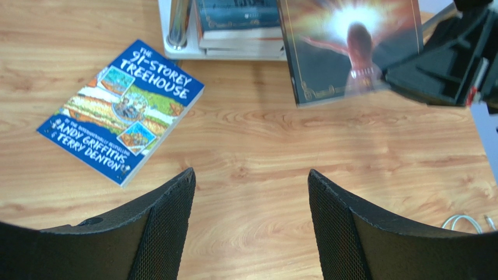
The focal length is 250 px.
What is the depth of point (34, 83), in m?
0.357
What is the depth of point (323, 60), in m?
0.255
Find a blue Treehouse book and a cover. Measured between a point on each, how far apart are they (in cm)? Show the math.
Blue Treehouse book: pixel (113, 123), depth ≈ 35.4 cm
Cover: pixel (350, 36), depth ≈ 25.8 cm
Difference across the image ≈ 30.8 cm
Depth difference = 35.4 - 25.8 = 9.6 cm
Distance = √(difference across the image² + depth difference²) = √(30.8² + 9.6²) = 32.3 cm
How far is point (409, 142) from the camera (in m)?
0.581
